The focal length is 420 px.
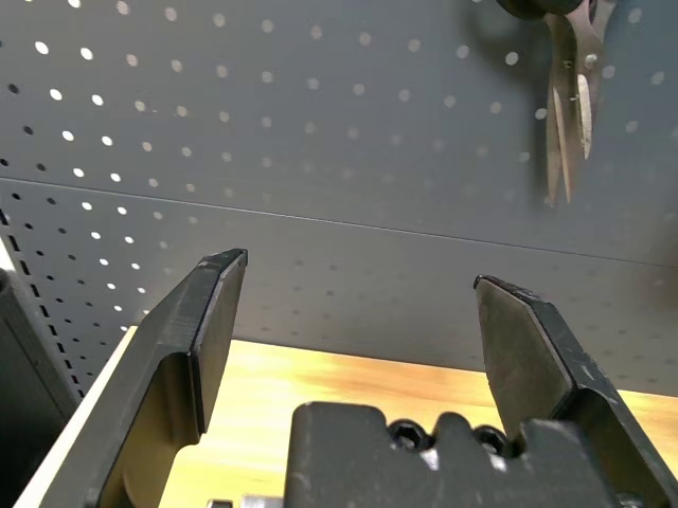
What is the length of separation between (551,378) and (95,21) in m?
0.25

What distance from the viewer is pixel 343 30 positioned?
0.20 m

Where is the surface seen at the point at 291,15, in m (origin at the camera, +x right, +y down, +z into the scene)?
(-0.020, -0.115, 0.197)

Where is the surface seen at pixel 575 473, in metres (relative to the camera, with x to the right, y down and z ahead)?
(0.033, 0.030, 0.057)

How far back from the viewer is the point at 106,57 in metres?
0.22

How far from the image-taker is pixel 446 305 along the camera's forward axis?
0.30 meters

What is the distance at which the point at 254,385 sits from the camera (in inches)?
12.03

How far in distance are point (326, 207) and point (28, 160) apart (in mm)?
187

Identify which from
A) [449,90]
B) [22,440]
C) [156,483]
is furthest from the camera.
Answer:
[22,440]

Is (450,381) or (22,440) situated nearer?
(450,381)

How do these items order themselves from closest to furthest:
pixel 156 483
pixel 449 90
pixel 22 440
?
pixel 156 483, pixel 449 90, pixel 22 440

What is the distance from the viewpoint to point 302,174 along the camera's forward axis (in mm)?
248

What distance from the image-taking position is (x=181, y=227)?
0.28 metres

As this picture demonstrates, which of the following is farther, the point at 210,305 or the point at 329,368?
the point at 329,368

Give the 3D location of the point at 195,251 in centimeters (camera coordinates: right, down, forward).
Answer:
(-9.6, -0.4, 28.9)

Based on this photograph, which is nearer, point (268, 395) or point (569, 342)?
point (569, 342)

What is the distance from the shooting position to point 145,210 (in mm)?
272

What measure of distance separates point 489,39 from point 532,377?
170 millimetres

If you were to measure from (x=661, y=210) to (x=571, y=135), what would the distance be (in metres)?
0.09

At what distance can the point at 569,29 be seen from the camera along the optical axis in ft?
0.57

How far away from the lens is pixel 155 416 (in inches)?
3.04

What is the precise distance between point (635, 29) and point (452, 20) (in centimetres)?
8.3
